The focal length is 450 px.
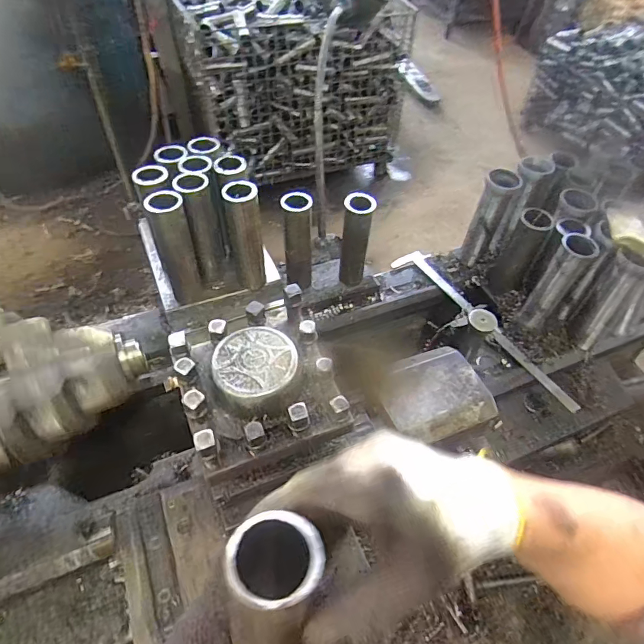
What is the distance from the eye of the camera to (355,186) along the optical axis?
7.924 feet

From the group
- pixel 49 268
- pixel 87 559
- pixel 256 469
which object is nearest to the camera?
pixel 256 469

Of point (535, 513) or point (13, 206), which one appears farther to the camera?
point (13, 206)

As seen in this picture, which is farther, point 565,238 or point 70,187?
point 70,187

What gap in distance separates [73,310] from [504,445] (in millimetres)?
1676

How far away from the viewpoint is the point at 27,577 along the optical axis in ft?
1.73

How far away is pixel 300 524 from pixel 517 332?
2.124ft

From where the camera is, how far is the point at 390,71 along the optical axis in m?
2.00

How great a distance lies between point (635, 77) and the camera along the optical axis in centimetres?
197.7

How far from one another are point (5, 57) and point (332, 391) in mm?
2397

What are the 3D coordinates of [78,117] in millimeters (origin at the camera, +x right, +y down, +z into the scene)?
(-1167, -984, 2251)

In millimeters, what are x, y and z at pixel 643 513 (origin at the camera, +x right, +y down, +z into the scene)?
(235, 140, 320)

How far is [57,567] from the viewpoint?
538mm

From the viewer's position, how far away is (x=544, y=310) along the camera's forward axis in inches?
28.66

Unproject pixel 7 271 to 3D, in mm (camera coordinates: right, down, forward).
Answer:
(-1329, -214, 1981)

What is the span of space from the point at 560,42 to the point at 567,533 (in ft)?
8.80

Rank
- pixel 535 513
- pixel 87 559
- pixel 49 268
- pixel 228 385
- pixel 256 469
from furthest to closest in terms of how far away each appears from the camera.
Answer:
pixel 49 268 > pixel 87 559 > pixel 256 469 > pixel 228 385 > pixel 535 513

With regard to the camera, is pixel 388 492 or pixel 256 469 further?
pixel 256 469

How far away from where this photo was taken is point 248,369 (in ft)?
1.41

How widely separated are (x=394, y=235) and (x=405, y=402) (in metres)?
1.61

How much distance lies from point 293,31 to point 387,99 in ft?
1.72

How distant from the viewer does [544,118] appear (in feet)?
8.14

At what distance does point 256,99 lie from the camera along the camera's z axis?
192.8cm
